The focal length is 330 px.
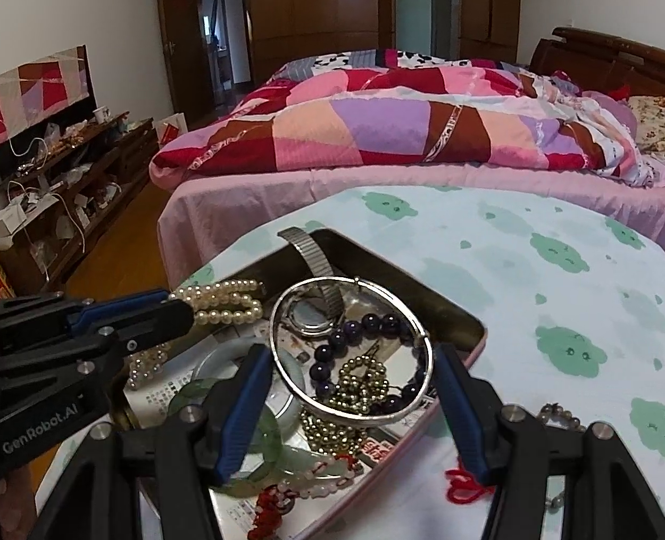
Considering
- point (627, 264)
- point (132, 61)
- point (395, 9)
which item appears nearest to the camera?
point (627, 264)

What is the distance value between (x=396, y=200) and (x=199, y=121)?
3.611 m

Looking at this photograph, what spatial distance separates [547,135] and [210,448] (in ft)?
3.569

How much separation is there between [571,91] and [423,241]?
5.990ft

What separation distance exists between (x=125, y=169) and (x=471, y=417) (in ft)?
7.213

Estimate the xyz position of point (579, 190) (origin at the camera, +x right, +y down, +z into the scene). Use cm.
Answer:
(70.0, -22.6, 71.2)

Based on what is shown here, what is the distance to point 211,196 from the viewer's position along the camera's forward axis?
76.1 centimetres

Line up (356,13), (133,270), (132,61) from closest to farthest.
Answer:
1. (133,270)
2. (132,61)
3. (356,13)

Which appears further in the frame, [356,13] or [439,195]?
[356,13]

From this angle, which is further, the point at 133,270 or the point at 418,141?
the point at 133,270

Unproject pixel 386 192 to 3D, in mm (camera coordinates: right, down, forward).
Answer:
(62, -90, 369)

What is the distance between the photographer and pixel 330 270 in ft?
0.756

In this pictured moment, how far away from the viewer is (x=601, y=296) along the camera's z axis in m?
0.227

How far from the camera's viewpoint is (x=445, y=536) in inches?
4.78

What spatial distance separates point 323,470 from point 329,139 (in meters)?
0.734

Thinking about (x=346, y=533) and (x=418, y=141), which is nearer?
(x=346, y=533)

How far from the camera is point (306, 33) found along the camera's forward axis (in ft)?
8.103

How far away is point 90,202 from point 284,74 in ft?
4.209

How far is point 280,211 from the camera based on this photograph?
776mm

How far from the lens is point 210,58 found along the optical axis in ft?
10.594

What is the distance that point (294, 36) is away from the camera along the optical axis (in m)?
2.490

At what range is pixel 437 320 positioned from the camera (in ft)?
0.678

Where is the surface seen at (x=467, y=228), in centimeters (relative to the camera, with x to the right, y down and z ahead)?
(13.8, -4.3, 31.4)
